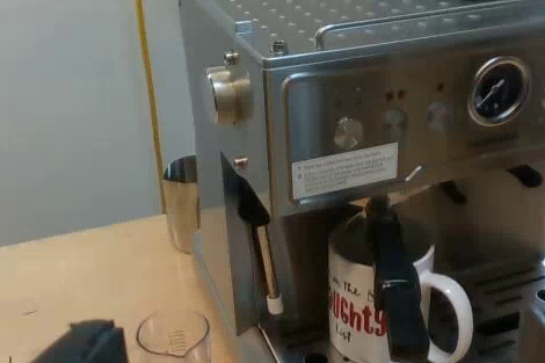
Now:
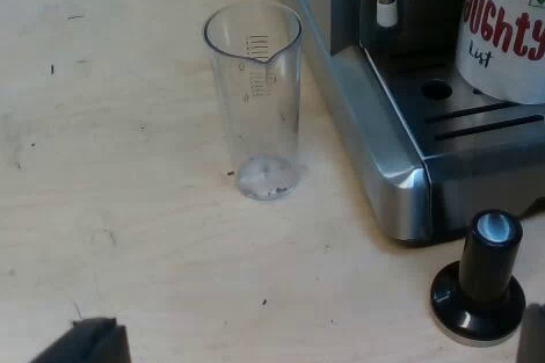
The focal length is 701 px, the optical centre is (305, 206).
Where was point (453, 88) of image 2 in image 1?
[329, 357]
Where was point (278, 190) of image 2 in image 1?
out of view
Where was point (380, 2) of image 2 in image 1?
[269, 298]
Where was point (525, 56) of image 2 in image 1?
[373, 333]
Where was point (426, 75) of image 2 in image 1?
[308, 348]
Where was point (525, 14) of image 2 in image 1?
[367, 306]
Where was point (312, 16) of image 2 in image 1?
[222, 304]
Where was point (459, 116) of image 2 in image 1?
out of view
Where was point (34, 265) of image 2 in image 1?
out of view
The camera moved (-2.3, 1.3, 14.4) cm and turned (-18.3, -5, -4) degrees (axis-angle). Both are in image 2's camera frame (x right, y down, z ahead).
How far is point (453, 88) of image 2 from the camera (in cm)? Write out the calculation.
In image 1: (329, 357)
Lens distortion: small
Corrected for the turn = (329, 357) rotated by (18.3, 5, 4) degrees = (387, 134)
Shift in x = 387 - 453 = -66 px
Pixels from centre = 387 - 305 = 82 px
Depth = (focal length * move right - pixels from centre * move ahead) / shift = (701 * (-2.3) - 82 * 14.4) / (-66) = (-1612.3 - 1180.8) / (-66) = -2793.1 / (-66) = 42.3 cm
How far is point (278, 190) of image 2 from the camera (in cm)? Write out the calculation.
In image 1: out of view, so can't triangulate
Depth ~ 44.3 cm
